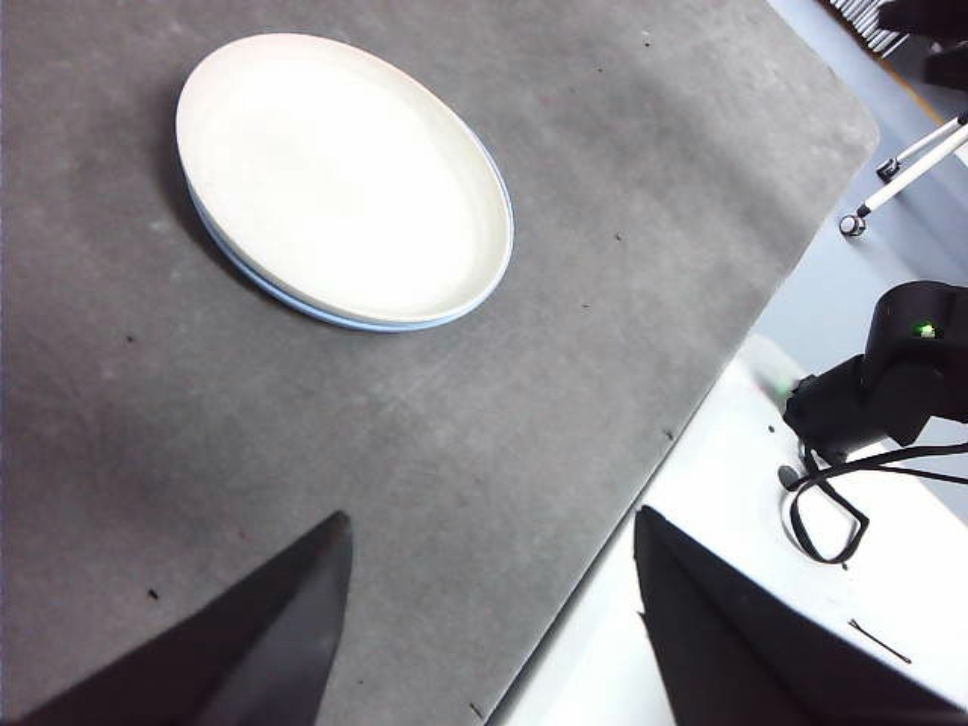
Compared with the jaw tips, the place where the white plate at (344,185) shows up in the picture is higher.
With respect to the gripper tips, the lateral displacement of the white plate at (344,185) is 9.7 centimetres to the left.
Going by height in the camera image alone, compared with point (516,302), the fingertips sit lower.
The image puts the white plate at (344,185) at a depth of 43.6 centimetres.
